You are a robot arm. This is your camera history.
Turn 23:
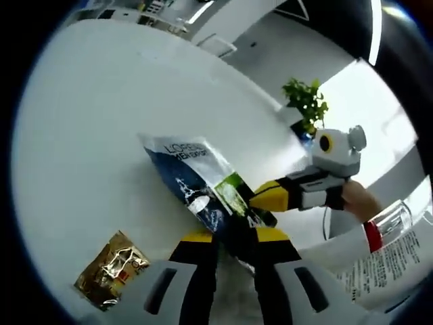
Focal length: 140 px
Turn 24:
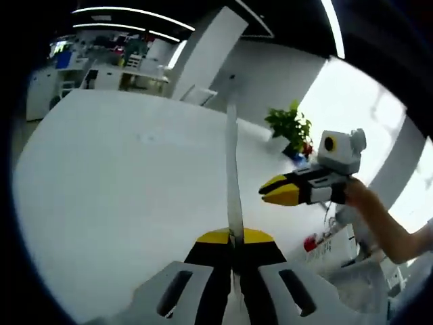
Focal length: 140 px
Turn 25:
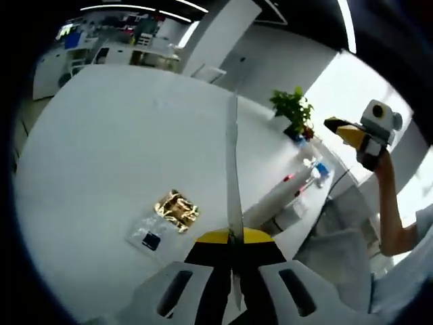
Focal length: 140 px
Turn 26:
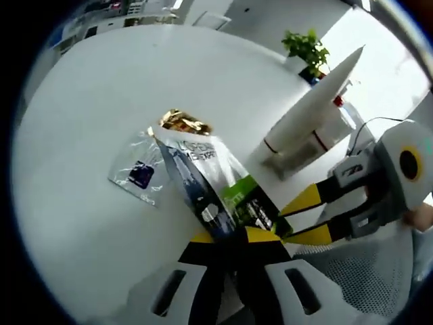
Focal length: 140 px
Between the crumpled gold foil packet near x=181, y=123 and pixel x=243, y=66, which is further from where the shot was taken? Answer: pixel x=243, y=66
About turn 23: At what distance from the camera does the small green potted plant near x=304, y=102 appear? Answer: 0.705 m
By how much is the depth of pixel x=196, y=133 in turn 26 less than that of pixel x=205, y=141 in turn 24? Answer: 0.378 m
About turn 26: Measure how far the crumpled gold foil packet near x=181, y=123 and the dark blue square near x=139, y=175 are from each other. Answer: 0.084 m
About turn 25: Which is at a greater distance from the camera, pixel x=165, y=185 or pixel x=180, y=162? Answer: pixel x=180, y=162
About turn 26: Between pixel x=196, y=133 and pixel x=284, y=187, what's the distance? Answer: 0.136 m
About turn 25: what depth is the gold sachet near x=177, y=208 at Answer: 0.218 m
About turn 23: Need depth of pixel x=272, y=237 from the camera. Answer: 0.085 m
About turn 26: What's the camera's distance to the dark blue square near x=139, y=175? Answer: 0.118 m
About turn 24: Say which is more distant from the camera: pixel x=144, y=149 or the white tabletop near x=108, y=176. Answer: pixel x=144, y=149
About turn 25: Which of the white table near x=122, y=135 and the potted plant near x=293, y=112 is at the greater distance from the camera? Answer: the potted plant
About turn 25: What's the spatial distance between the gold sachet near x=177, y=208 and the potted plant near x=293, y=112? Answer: 0.955 m
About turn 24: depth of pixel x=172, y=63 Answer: 3.430 m
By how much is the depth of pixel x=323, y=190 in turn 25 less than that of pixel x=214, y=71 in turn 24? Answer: 1.546 m
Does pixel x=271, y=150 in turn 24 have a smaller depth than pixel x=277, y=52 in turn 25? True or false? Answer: true
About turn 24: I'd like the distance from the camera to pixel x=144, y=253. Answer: 0.151 m
